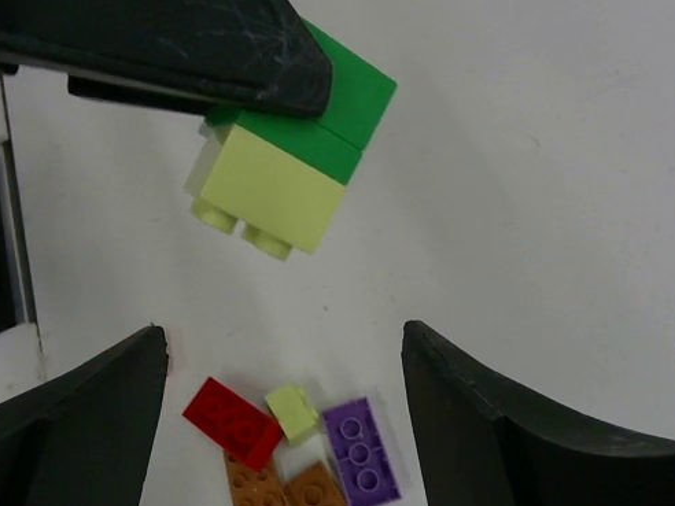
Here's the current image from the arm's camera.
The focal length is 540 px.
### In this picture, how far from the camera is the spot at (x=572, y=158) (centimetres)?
Approximately 43.3 cm.

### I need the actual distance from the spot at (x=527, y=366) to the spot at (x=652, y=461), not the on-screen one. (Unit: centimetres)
Approximately 34.0 cm.

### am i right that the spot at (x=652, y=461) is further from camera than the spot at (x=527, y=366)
No.

